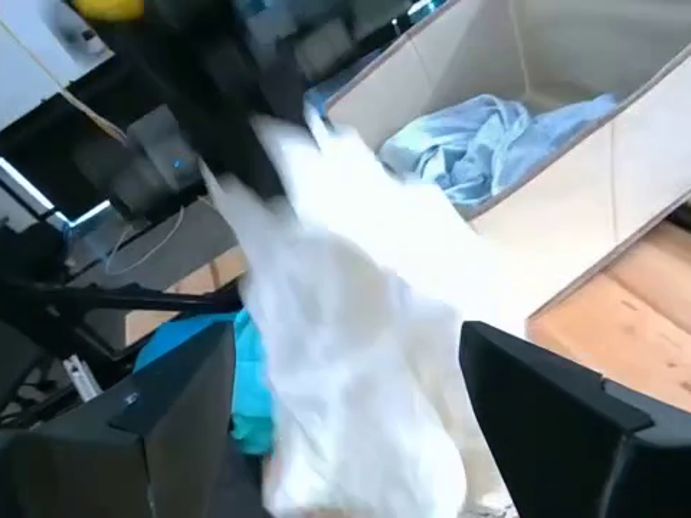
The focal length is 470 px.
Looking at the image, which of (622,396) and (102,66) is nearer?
(622,396)

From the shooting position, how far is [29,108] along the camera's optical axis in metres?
2.949

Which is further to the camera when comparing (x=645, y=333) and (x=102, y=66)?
(x=102, y=66)

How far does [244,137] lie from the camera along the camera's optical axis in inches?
9.53

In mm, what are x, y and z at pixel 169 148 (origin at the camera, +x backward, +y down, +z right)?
(-1179, -286, -459)

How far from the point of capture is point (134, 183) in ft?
3.738

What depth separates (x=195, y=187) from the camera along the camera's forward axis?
3.431 feet

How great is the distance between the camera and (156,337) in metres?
0.692

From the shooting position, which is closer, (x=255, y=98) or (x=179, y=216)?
(x=255, y=98)

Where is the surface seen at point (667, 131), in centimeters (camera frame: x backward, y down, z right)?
(-44.3, -11.6, 29.1)

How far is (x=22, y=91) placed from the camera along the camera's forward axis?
287.6 centimetres

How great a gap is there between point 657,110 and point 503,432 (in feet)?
1.420

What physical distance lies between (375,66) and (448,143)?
137 millimetres

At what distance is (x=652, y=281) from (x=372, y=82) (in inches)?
15.56

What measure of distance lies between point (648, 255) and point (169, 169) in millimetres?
967

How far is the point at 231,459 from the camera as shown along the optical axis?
507mm

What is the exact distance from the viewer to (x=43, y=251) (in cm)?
213.8
